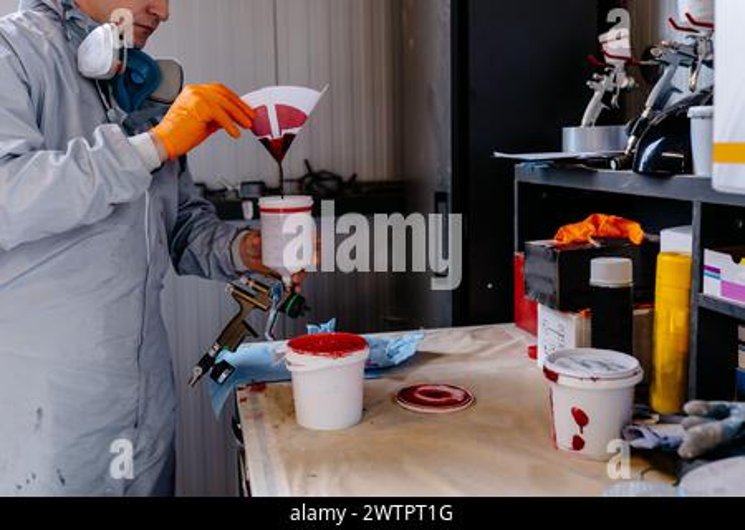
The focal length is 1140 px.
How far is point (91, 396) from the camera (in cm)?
198.2
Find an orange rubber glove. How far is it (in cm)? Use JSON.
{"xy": [202, 118], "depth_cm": 196.4}
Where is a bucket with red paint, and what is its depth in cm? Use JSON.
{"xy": [591, 399], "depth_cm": 172.6}
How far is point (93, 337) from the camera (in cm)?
198.0
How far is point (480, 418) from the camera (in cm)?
189.8
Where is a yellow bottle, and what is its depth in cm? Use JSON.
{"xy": [671, 333], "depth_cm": 190.1}
